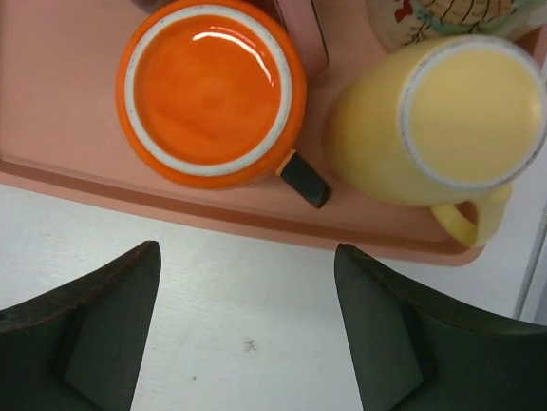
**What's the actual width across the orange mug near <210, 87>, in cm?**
Approximately 7.9 cm.

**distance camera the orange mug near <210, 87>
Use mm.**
Approximately 157 mm.

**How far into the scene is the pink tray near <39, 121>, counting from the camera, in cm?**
Approximately 24.6 cm.

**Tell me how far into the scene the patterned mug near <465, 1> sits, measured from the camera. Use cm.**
Approximately 14.9 cm.

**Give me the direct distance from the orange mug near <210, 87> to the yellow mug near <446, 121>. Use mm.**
Approximately 93 mm.

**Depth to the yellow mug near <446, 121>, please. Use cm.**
Approximately 13.5 cm.

